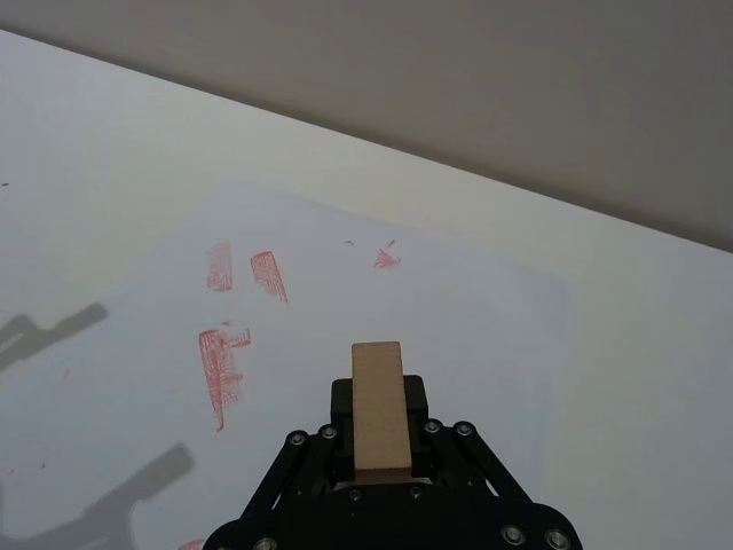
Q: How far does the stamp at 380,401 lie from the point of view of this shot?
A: Depth: 14.6 cm.
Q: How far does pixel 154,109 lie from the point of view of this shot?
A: Depth: 29.7 cm.
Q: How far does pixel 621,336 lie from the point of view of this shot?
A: Depth: 21.8 cm.
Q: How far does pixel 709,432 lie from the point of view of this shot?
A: Depth: 19.4 cm.
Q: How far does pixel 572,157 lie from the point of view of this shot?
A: Depth: 26.8 cm.
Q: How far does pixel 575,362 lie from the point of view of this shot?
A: Depth: 20.9 cm.
